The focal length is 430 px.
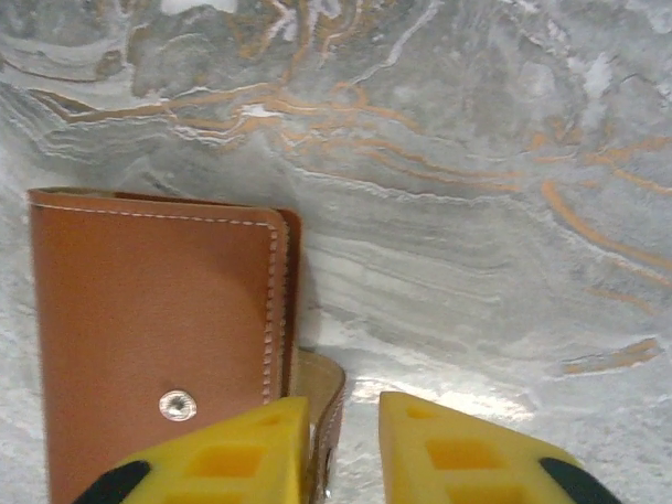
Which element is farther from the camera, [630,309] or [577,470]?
[630,309]

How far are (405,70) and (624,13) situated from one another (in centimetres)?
5.1

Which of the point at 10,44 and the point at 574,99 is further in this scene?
the point at 10,44

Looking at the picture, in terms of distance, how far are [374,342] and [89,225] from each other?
3.14 inches

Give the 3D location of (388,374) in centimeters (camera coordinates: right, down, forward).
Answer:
(1.5, 3.5, 12.4)

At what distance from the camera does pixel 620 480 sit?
0.118m

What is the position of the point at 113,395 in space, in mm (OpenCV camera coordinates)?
(-58, 37, 112)

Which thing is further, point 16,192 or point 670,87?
point 16,192

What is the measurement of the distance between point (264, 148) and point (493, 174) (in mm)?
61

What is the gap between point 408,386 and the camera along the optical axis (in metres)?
0.124

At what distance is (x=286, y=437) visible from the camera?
72 mm

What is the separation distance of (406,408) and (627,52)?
9.6 cm

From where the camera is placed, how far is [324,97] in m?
0.113

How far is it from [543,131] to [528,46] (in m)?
0.021

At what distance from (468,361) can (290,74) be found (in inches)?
3.61

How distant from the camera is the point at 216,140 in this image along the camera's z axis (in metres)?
0.121

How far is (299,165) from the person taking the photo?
0.387 feet

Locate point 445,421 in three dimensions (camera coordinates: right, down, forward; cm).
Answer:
(1.9, 3.0, 7.6)

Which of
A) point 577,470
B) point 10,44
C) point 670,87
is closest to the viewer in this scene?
point 577,470

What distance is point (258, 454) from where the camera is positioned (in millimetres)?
70

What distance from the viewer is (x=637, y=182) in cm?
10.4

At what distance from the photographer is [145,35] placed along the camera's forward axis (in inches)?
4.69

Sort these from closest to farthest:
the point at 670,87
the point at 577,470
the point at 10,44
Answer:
the point at 577,470, the point at 670,87, the point at 10,44
